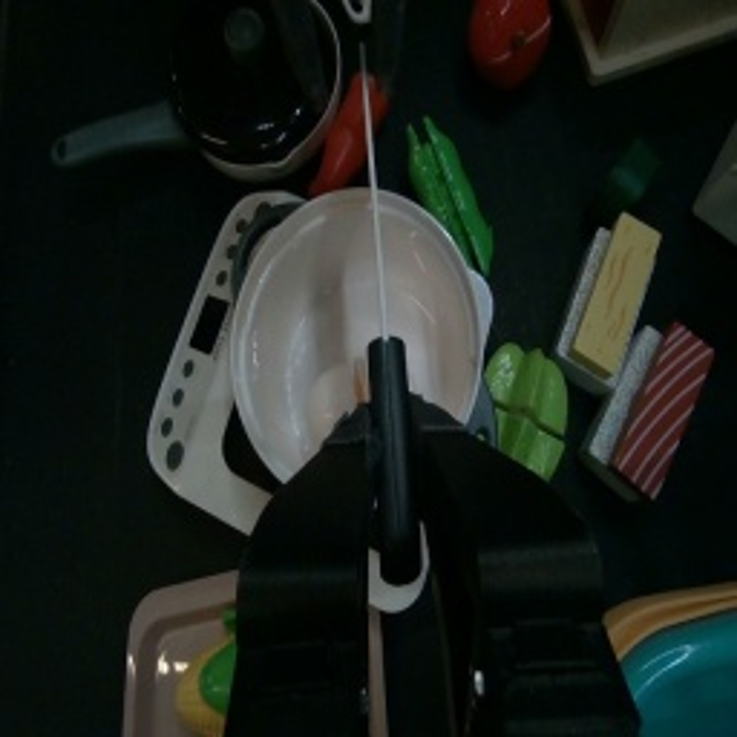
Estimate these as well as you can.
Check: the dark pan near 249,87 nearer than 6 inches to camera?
No.
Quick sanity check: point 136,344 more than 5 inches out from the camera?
Yes.
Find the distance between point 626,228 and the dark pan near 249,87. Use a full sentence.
The real-world distance between point 626,228 and the dark pan near 249,87 is approximately 9.5 inches.
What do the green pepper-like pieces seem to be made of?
Shiny plastic
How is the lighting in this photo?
Dim and rather dark
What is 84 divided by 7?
84 divided by 7 is 12.
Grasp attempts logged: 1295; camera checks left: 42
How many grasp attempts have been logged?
1295 grasp attempts have been logged.
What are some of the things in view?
Pots, toy vegetables, food-like blocks, a tray, a gripper
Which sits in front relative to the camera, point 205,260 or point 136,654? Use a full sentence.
Measured from the camera, the closer of point 205,260 and point 136,654 is point 136,654.
